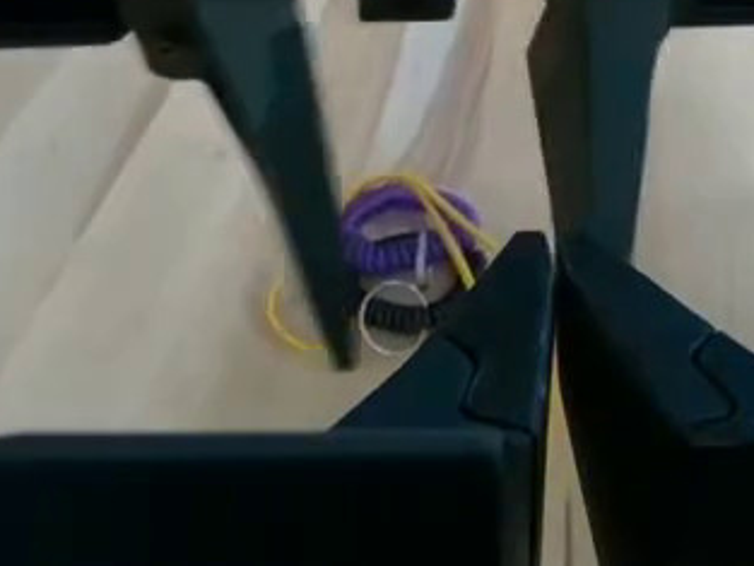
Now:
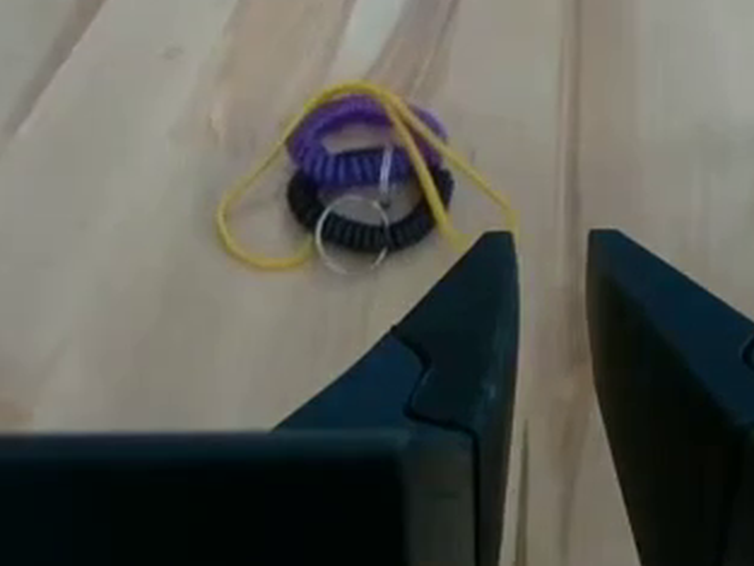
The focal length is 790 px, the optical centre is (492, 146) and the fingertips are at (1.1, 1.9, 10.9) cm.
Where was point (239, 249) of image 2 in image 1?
[289, 335]
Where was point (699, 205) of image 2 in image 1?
[724, 269]
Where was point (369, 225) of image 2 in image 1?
[409, 306]
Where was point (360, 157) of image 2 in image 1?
[397, 243]
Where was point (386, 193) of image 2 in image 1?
[423, 277]
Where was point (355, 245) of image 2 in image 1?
[396, 326]
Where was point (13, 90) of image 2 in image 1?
[79, 199]
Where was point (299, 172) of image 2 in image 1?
[342, 260]
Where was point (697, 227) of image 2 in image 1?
[723, 290]
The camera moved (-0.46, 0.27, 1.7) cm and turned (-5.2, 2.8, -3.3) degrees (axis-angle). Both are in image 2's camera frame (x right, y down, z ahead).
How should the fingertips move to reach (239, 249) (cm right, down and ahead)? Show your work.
In image 1: (289, 335)
Lens distortion: small
With the camera's turn undone = (289, 335) rotated by (5.2, -2.8, 3.3) degrees = (243, 250)
Disparity in x = 243 − 239 = 4 px, too small to triangulate
Depth by eye ≈ 24.5 cm
Right of the camera = (x − centre x) × depth ÷ focal length = (239 − 492) × 24.5 ÷ 790 = -7.8 cm
Down from the camera = (y − centre y) × depth ÷ focal length = (249 − 146) × 24.5 ÷ 790 = 3.2 cm
Offset = (right, down, depth) − fingertips = (-7.8, 3.2, 24.5) − (1.1, 1.9, 10.9) = (-8.9, 1.3, 13.6) cm
Between the fingers? no
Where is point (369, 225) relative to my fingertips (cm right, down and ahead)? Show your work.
In image 1: (409, 306)
Lens distortion: small
With the camera's turn undone = (409, 306) rotated by (5.2, -2.8, 3.3) degrees = (364, 227)
Disparity in x = 364 − 369 = -5 px, too small to triangulate
Depth by eye ≈ 25.5 cm
Right of the camera = (x − centre x) × depth ÷ focal length = (369 − 492) × 25.5 ÷ 790 = -4.0 cm
Down from the camera = (y − centre y) × depth ÷ focal length = (225 − 146) × 25.5 ÷ 790 = 2.5 cm
Offset = (right, down, depth) − fingertips = (-4.0, 2.5, 25.5) − (1.1, 1.9, 10.9) = (-5.1, 0.6, 14.6) cm
Between the fingers? no
